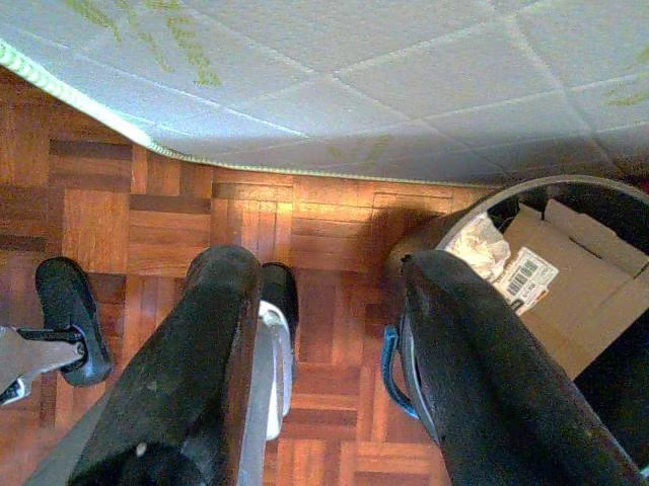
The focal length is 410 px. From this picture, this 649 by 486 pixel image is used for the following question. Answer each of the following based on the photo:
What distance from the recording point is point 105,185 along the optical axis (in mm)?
641

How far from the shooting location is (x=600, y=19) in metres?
0.19

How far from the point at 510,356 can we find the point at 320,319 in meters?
0.62

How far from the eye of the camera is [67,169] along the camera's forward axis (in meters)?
0.64

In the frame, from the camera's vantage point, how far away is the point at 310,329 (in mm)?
673

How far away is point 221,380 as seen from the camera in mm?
61

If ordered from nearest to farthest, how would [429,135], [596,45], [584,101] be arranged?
[596,45], [584,101], [429,135]

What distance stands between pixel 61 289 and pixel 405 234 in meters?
0.53

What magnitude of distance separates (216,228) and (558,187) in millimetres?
476

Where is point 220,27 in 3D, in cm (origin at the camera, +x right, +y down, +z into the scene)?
(-5.4, -10.9, 21.1)

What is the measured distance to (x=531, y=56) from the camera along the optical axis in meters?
0.22

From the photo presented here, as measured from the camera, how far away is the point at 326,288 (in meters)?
0.67

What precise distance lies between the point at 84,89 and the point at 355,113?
0.689 ft

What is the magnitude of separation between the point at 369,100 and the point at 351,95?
0.58 inches

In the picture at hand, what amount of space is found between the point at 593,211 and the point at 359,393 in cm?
45.8

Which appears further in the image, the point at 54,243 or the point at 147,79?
the point at 54,243

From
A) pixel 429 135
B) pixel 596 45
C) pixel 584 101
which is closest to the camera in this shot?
pixel 596 45

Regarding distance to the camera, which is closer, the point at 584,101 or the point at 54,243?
the point at 584,101

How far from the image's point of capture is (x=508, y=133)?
346 mm

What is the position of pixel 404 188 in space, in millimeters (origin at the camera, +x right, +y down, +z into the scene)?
(126, -78, 652)

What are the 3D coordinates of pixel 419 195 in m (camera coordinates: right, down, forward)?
(0.150, -0.067, 0.653)

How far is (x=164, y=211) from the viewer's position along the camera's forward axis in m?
0.65

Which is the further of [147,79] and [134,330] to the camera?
[134,330]
